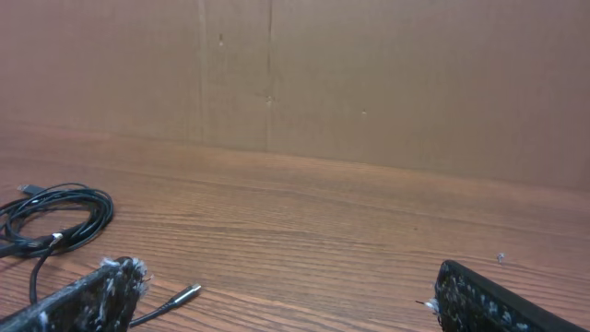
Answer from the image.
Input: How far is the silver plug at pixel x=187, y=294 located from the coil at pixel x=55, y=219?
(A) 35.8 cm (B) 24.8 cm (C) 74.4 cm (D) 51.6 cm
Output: B
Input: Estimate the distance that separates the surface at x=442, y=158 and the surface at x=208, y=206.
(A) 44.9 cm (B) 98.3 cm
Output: A
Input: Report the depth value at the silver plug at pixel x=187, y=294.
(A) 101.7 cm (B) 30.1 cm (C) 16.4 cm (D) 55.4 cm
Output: B
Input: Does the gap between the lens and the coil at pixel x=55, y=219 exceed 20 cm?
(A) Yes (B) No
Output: A
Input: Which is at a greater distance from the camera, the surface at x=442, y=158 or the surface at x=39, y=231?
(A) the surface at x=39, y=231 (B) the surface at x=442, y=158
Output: B
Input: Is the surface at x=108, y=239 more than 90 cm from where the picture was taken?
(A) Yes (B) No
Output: B
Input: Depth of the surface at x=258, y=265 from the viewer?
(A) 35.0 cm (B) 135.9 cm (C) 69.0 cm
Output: A
